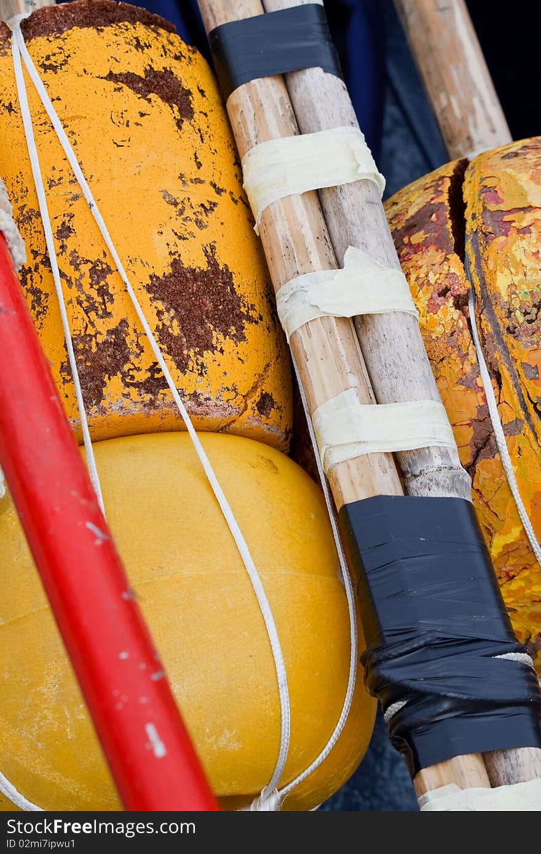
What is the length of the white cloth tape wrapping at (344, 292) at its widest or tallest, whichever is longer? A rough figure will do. 0.07 meters.
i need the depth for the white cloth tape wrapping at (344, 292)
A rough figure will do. 0.63 meters.
